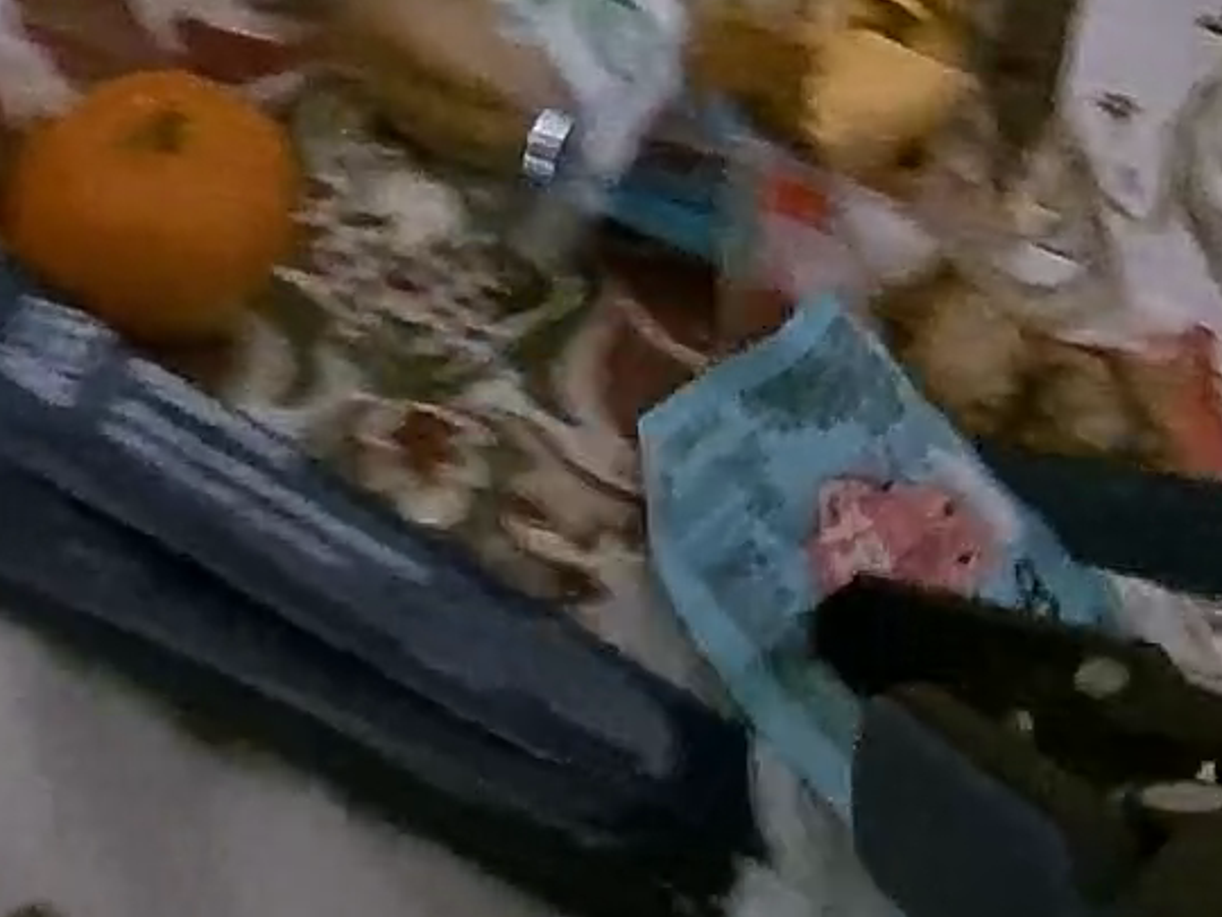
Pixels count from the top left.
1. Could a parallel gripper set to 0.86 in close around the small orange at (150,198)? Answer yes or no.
No
